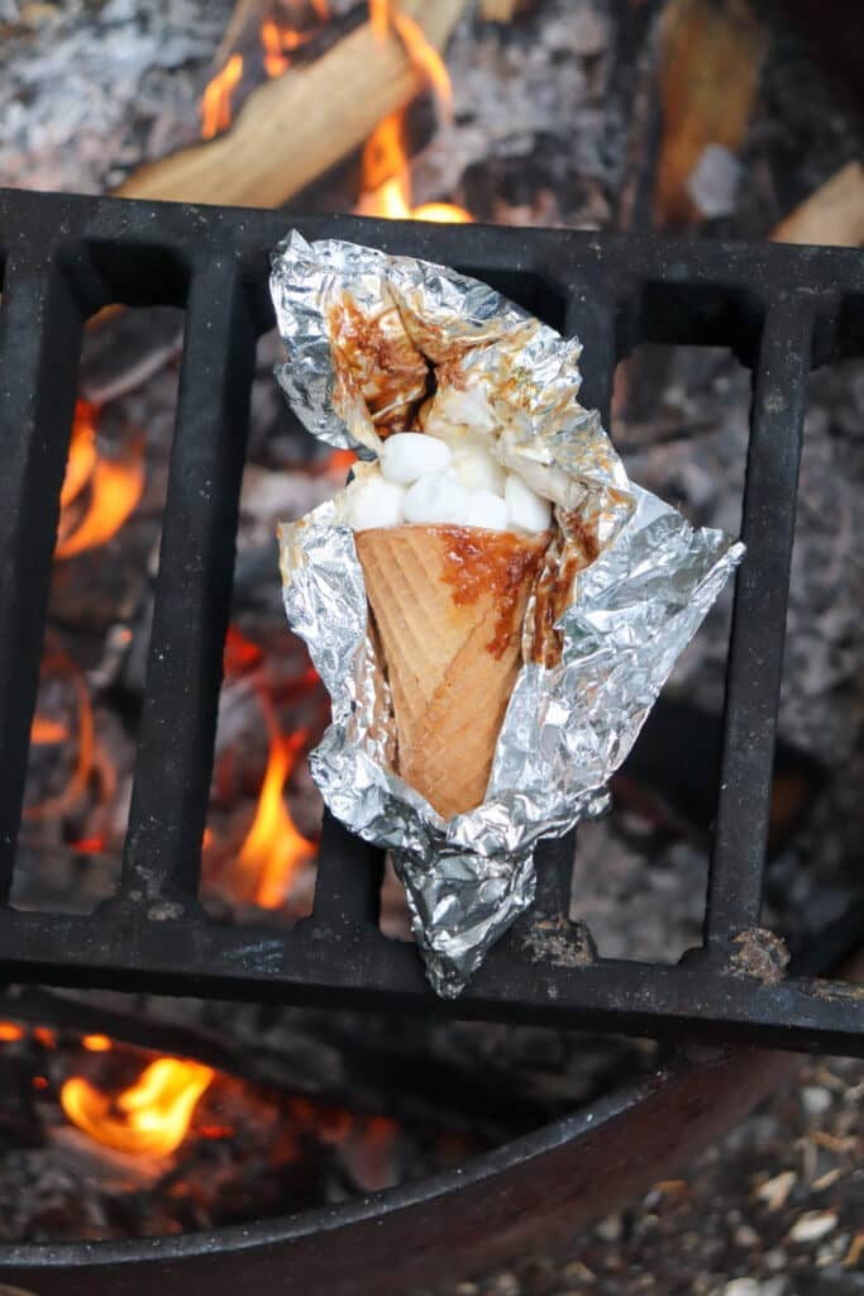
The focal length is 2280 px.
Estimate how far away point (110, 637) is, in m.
0.846
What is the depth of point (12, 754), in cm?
68.9
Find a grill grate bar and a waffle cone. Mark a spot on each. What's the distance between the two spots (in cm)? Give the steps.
Grill grate bar: at (758, 622), depth ≈ 66.7 cm
Waffle cone: at (448, 646), depth ≈ 63.8 cm
Offset across the image ≈ 9.1 cm
Depth offset = 66.7 - 63.8 = 2.9 cm
Distance = √(offset across the image² + depth offset²) = √(9.1² + 2.9²) = 9.6 cm
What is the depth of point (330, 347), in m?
0.654
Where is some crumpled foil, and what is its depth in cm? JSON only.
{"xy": [597, 614], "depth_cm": 63.2}
